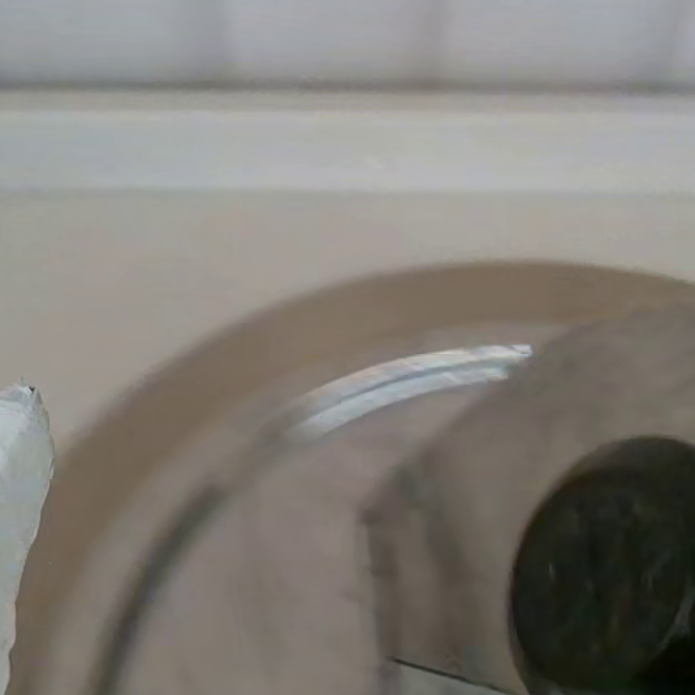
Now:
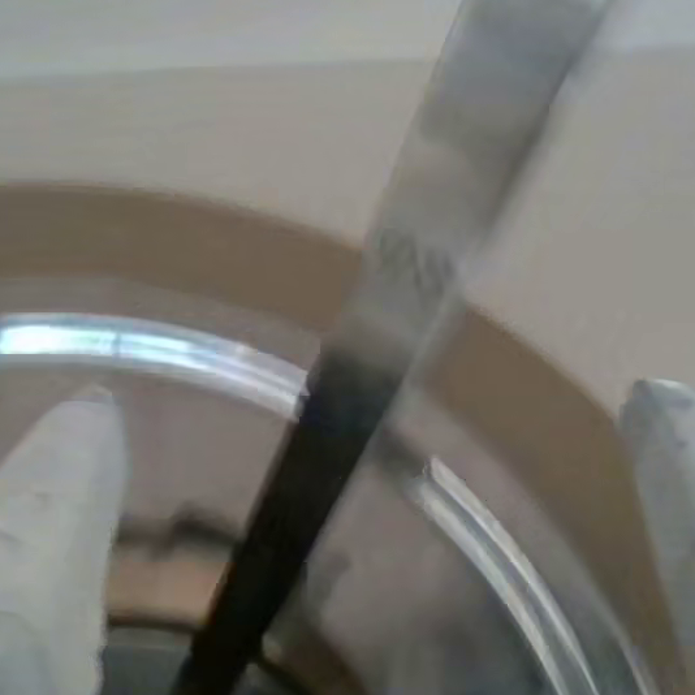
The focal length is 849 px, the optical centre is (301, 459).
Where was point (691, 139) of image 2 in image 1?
out of view
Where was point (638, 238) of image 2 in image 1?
out of view
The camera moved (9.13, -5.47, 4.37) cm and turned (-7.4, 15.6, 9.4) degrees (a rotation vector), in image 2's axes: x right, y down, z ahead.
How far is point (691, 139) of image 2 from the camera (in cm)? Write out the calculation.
Match in image 1: out of view, so can't triangulate
Estimated depth ≈ 23.5 cm
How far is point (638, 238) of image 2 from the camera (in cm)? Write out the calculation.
Match in image 1: out of view, so can't triangulate
Estimated depth ≈ 22.1 cm
